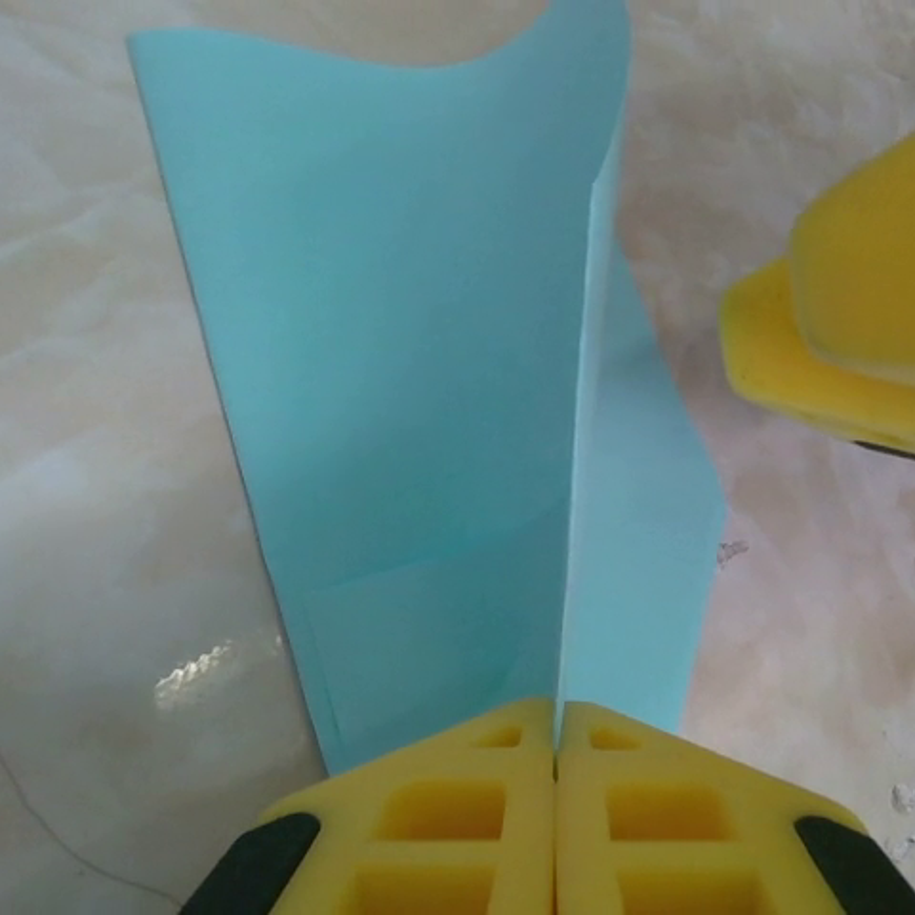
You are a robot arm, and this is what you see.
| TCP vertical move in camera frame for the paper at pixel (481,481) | Up. |
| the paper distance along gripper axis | 2.0 inches. |
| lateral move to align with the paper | Left: 0.5 inches. |
